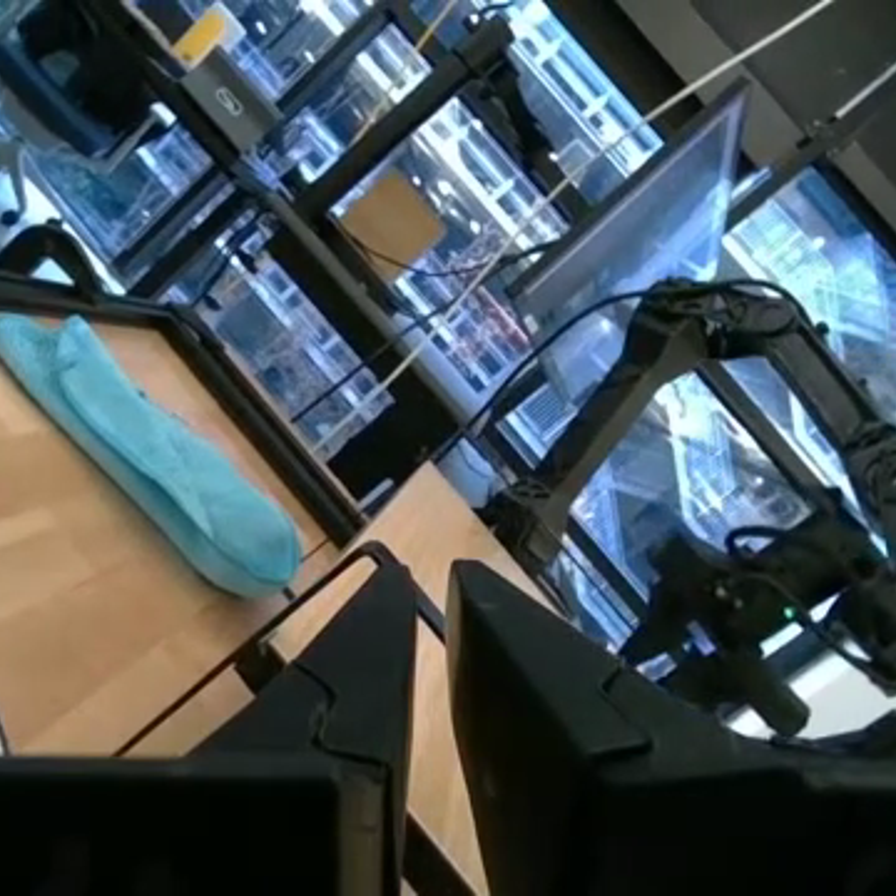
range to the teal cloth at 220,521 from gripper tips = 418 mm
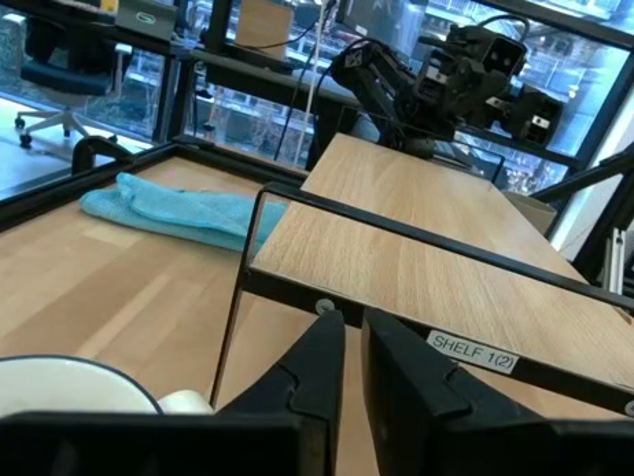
range to the teal cloth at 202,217 from gripper tips = 401 mm
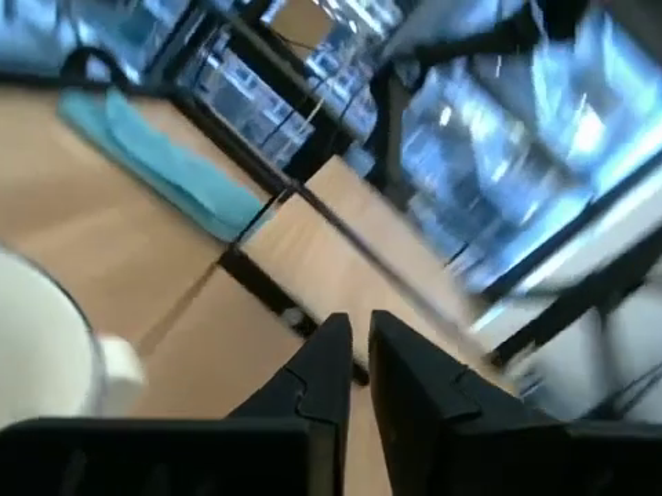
range to the handle at 124,369 from gripper tips = 87 mm
